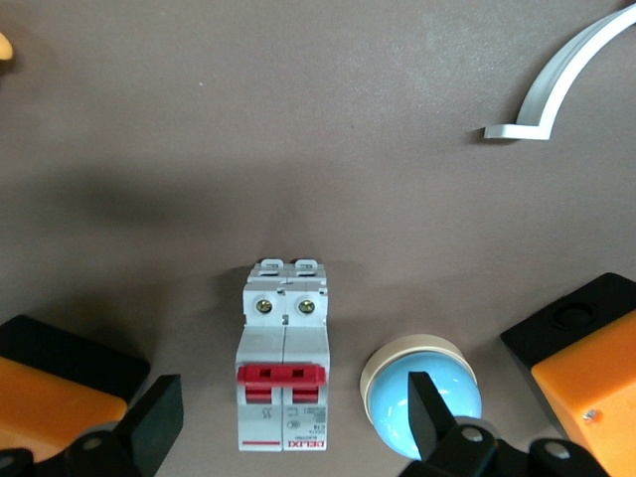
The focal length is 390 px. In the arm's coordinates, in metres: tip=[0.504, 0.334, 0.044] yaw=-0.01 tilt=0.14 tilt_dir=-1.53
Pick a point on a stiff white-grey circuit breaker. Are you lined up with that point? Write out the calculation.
Stiff white-grey circuit breaker: pixel (283, 348)
Going straight down, the gripper lands at: (295, 380)
Offset right in the picture ≈ -0.003 m
Offset up in the picture ≈ 0.022 m
Picture right, in the arm's axes = (cos(yaw), sin(yaw)) = (cos(-0.01), sin(-0.01)) = (1.000, -0.010)
Picture up, in the arm's axes = (-sin(yaw), cos(yaw)) = (0.010, 1.000)
Move = offset right × picture right + offset up × picture up = -0.003 × (1.000, -0.010) + 0.022 × (0.010, 1.000) = (-0.003, 0.022) m
Target = tip + move = (0.504, 0.334) + (-0.003, 0.022) = (0.501, 0.356) m
Length of the move = √((-0.003)² + 0.022²) = 0.022 m
Lined up (within 0.02 m)? 0.022 ≥ 0.02, so no
